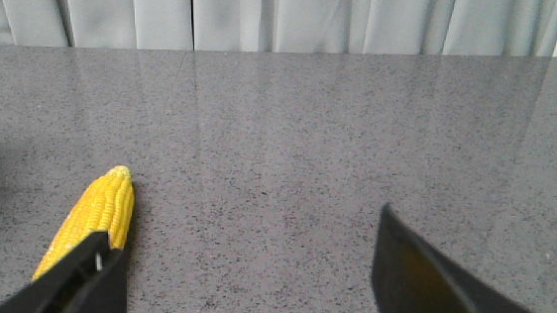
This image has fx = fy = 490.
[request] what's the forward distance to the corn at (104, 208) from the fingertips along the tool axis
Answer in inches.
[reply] 9.1 inches
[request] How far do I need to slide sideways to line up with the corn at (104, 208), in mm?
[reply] 107 millimeters to the left
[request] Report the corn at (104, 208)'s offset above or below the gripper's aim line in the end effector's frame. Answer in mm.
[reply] 119 millimeters down
